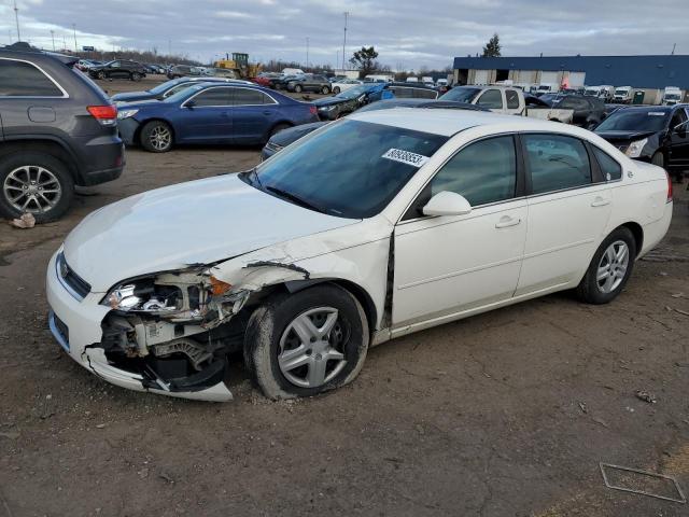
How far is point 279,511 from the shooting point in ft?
8.41

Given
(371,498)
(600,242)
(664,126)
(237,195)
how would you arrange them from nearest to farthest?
(371,498)
(237,195)
(600,242)
(664,126)

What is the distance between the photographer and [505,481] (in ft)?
9.27

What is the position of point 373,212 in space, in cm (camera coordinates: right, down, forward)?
(17, -27, 352)

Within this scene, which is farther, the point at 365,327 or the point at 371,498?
the point at 365,327

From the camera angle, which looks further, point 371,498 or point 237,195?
point 237,195

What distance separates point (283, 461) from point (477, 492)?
0.93 meters

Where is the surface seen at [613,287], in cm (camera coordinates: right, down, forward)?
(233, 25, 510)

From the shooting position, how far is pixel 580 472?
116 inches

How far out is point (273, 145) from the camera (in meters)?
9.28

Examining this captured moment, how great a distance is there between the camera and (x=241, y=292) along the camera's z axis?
9.97 feet

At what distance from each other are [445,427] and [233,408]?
46.3 inches

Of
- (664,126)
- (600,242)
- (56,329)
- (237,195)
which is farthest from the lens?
(664,126)

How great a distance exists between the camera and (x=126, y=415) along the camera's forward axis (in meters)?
3.17

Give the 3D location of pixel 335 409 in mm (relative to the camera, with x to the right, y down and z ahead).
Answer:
(-52, 858, 3338)

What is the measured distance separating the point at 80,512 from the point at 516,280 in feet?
9.98

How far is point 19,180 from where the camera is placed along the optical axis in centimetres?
652

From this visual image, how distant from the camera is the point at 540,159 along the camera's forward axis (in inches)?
169

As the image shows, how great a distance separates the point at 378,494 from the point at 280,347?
931 millimetres

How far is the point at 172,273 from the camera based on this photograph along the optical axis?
2.99 meters

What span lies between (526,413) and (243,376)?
168 cm

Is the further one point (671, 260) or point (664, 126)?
point (664, 126)

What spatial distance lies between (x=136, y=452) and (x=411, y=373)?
5.67 ft
